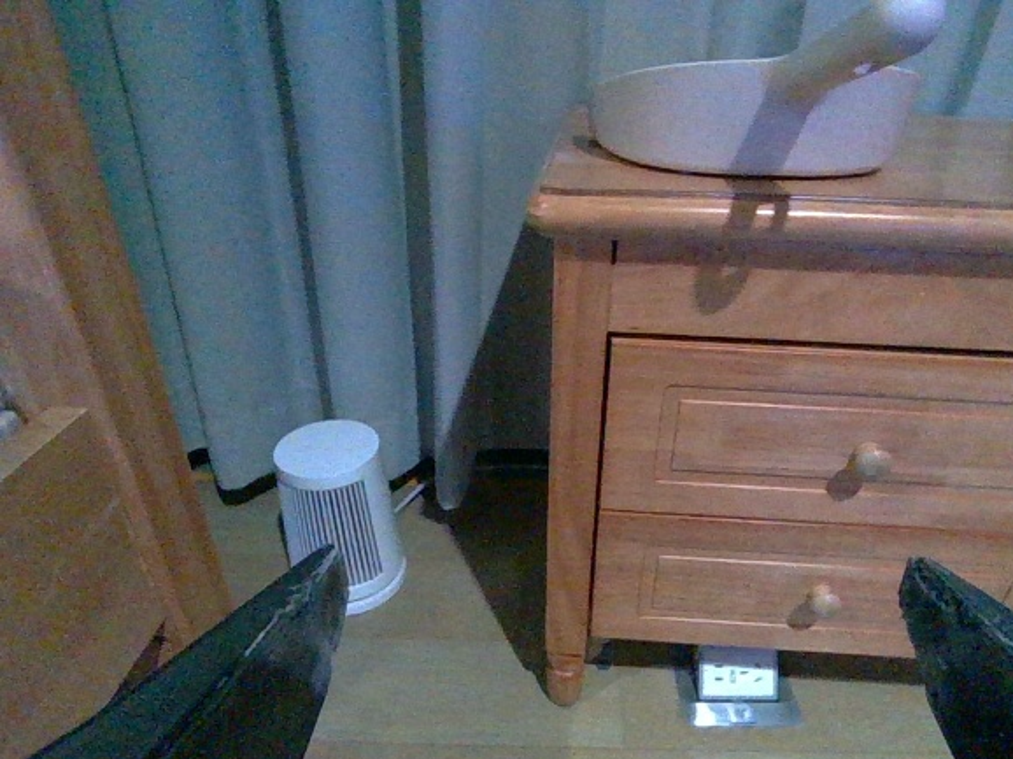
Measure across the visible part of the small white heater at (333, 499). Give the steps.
Real size ≈ 21.9 cm
Edge pixels: (317, 422), (358, 612)
Size in the image = √((358 − 317)² + (612 − 422)²) = 194 px
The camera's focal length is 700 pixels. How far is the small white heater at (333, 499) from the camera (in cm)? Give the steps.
Distance from the camera = focal length × real size ÷ size in the image = 700 × 21.9 ÷ 194 = 79.0 cm
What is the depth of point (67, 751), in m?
0.064
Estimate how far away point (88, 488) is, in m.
0.430
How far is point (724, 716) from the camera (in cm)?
66.6
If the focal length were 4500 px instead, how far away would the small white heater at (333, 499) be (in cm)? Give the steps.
Distance from the camera = focal length × real size ÷ size in the image = 4500 × 21.9 ÷ 194 = 508.0 cm
